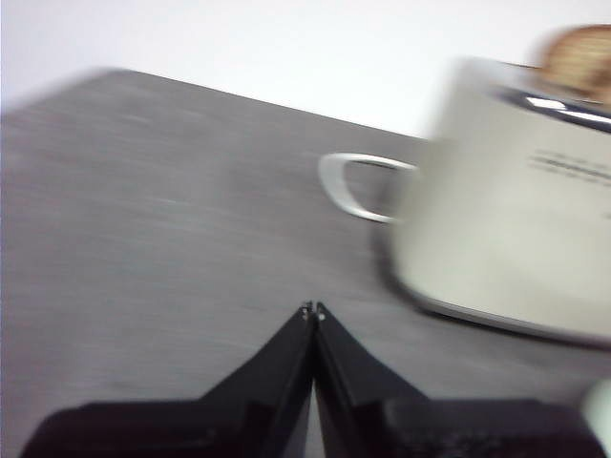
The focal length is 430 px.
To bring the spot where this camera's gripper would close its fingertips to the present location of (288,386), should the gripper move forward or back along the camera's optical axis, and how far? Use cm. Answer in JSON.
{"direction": "back", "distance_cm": 4.6}

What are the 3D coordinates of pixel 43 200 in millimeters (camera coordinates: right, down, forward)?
(-227, -24, 368)

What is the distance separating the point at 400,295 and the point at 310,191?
183 millimetres

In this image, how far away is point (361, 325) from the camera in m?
0.327

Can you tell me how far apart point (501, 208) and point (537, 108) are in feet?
0.218

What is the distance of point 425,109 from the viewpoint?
77.9cm

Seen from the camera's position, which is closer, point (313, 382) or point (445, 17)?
point (313, 382)

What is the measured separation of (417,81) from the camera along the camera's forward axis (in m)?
0.755

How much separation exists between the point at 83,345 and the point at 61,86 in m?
0.488

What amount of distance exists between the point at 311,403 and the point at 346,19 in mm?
630

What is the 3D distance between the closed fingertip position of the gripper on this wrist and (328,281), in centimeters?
23.1

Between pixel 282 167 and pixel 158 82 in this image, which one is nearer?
pixel 282 167

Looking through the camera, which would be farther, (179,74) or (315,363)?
(179,74)

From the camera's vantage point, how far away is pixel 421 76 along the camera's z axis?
0.750 meters

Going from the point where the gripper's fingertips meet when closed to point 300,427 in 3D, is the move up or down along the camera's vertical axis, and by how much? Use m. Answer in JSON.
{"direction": "down", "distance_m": 0.021}

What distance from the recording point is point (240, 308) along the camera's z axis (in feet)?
1.026

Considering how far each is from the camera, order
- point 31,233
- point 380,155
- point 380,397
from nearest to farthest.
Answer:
point 380,397 → point 31,233 → point 380,155

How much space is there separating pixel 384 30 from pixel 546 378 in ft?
1.934

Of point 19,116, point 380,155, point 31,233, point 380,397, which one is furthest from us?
point 380,155

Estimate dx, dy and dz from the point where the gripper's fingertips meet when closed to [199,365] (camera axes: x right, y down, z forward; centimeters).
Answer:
(-6.9, 5.6, 13.1)

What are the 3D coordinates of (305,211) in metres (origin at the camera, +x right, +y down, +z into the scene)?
(-0.007, -0.019, 0.458)

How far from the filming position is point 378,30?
71.3 cm

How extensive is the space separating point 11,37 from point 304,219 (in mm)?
622

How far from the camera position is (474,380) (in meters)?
0.306

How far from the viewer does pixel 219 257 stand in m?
0.358

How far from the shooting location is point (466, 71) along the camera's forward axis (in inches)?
12.33

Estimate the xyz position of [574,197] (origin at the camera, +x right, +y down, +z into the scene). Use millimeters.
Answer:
(168, -20, 280)
